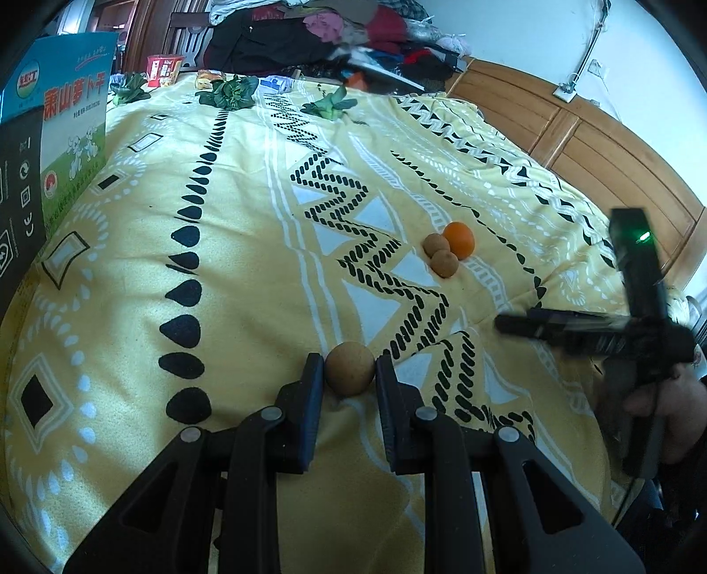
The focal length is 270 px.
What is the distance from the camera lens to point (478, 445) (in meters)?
0.062

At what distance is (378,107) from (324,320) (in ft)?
3.159

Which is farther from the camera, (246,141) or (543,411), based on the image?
(246,141)

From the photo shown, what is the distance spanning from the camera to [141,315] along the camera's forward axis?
9.3 centimetres

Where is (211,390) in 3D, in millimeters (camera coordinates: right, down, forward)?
(-55, 37, 90)

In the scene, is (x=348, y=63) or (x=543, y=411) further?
(x=348, y=63)

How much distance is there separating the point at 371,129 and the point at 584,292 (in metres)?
0.506

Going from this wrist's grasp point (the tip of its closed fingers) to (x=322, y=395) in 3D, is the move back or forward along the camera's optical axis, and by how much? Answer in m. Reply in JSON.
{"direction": "back", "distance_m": 0.027}

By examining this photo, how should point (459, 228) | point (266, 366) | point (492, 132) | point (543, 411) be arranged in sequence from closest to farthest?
1. point (266, 366)
2. point (543, 411)
3. point (459, 228)
4. point (492, 132)

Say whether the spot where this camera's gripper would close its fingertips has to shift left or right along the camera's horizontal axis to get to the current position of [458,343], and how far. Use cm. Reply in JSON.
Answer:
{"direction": "right", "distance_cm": 6.4}

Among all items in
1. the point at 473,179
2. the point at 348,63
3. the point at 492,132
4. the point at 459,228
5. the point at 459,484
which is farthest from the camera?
the point at 348,63

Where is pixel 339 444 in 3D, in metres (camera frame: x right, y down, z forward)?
(-0.005, 0.059, 0.095)

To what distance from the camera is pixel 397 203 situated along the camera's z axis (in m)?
0.266

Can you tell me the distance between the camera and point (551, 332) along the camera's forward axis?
0.138 meters

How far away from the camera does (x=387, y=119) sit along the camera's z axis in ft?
2.366

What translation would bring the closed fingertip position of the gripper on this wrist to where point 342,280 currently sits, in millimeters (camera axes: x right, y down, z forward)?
(-6, -43, 29)

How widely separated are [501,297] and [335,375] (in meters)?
0.174

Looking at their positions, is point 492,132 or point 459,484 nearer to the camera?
point 459,484

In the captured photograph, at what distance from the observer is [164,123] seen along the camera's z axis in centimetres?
23.0

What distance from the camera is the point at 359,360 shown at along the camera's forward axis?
109 millimetres

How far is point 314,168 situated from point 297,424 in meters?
0.255

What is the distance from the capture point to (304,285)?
5.74 inches

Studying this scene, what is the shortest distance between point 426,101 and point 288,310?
104.9cm

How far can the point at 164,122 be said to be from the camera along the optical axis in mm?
231

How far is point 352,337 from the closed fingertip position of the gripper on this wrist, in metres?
0.014

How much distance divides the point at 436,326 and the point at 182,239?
0.533ft

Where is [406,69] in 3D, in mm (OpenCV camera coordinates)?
(276, -1166, 1026)
